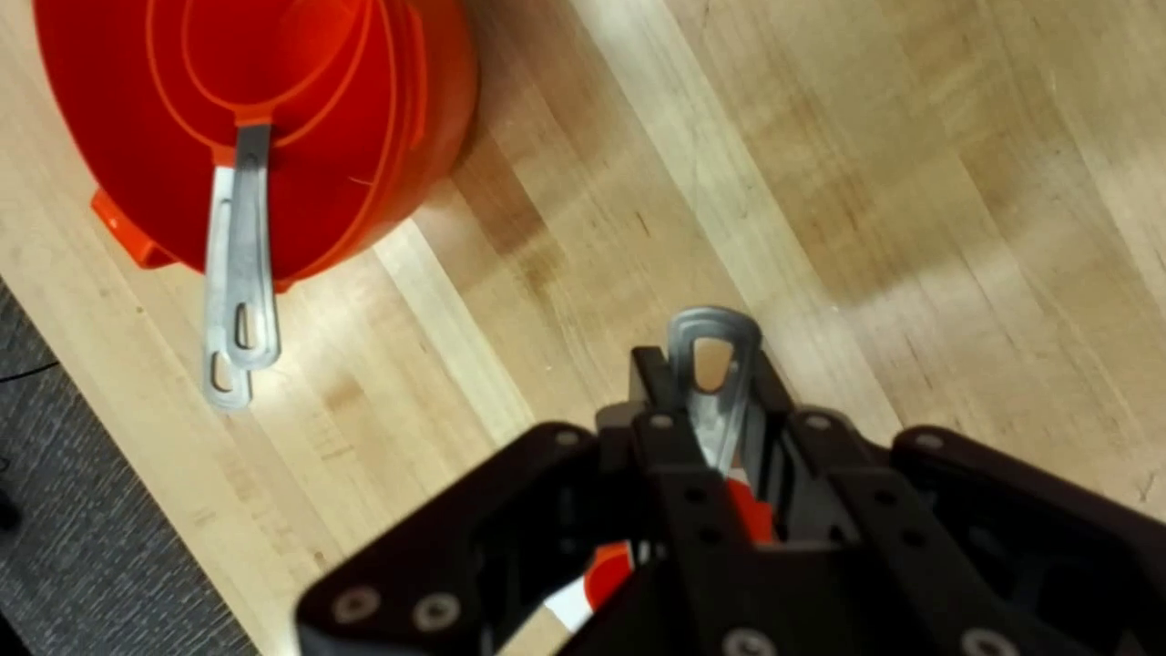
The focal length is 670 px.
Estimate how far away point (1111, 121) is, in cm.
18.7
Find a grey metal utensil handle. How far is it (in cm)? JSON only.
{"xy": [249, 311], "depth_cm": 20.5}
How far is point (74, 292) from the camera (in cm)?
38.4
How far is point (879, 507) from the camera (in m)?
0.10
